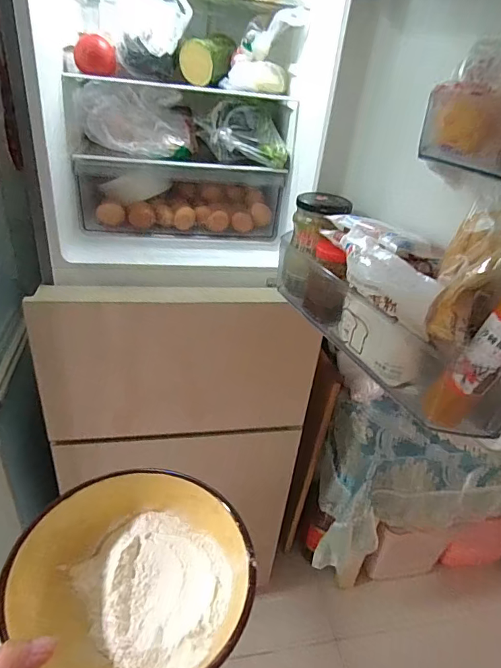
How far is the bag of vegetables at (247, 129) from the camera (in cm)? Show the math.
Endpoints: (196, 134), (285, 143)
True size ≈ 18.9 cm
Size in pixels = √((285 − 196)² + (143 − 134)²) = 89 px
Focal length ≈ 430 px
Distance from the camera = focal length × true size / size in pixels = 430 × 18.9 / 89 = 91.3 cm
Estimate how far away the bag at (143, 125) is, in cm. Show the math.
Endpoints: (78, 115), (193, 131)
True size ≈ 24.3 cm
Size in pixels = √((193 − 78)² + (131 − 115)²) = 116 px
Distance from the camera = focal length × true size / size in pixels = 430 × 24.3 / 116 = 90.1 cm
